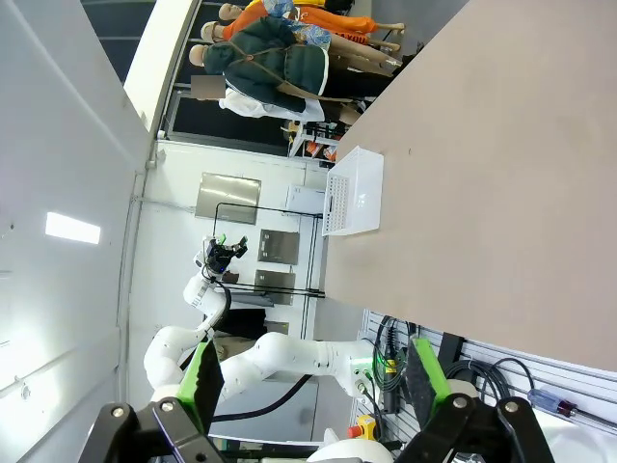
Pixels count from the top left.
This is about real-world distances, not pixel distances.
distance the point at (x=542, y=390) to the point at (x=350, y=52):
244.6 centimeters
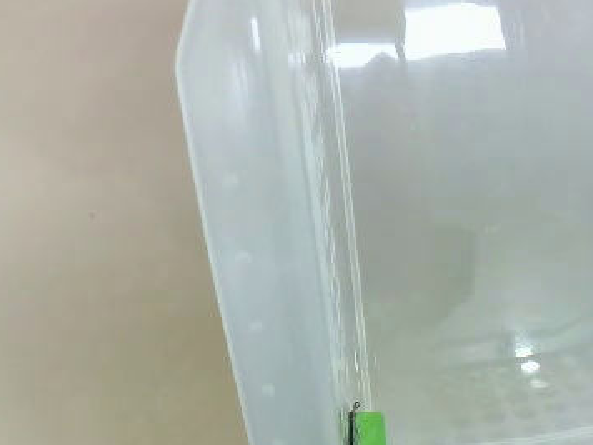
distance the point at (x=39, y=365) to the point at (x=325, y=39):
16.8 centimeters
